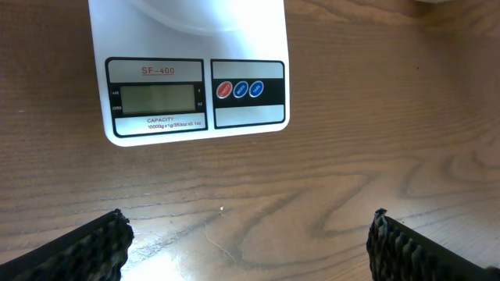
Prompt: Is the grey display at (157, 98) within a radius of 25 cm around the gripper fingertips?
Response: yes

